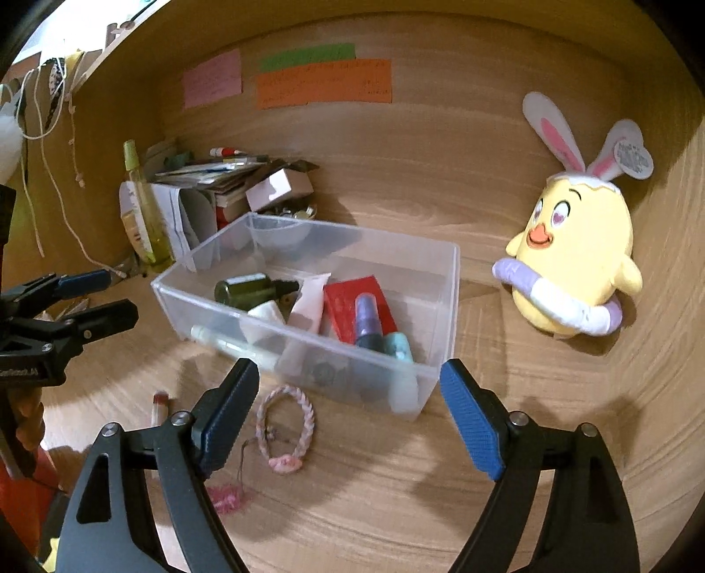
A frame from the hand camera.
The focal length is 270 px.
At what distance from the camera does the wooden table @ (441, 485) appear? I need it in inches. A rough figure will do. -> 6
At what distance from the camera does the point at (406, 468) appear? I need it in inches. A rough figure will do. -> 6
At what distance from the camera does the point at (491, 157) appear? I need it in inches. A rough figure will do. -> 11
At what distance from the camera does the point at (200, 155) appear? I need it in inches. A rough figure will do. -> 17
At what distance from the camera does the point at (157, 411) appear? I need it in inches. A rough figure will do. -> 7
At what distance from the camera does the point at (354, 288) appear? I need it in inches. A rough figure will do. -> 11
